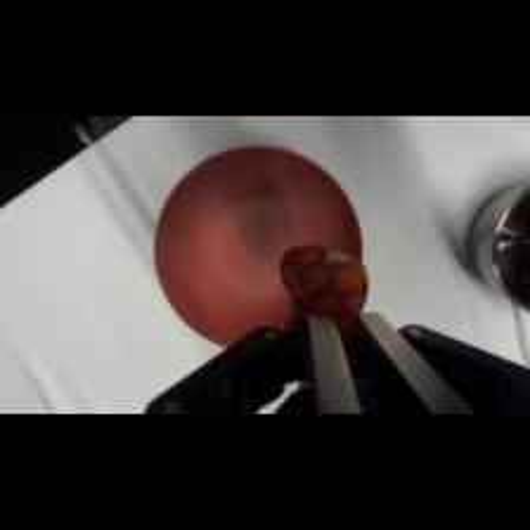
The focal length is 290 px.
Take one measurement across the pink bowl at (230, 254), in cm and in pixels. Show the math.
True span ~ 17.1 cm
Edges: (173, 304), (326, 170)
Span in pixels = sqrt((326 - 173)**2 + (304 - 170)**2) = 203 px
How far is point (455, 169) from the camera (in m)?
0.28
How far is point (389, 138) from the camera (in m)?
0.28
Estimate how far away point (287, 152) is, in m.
0.22
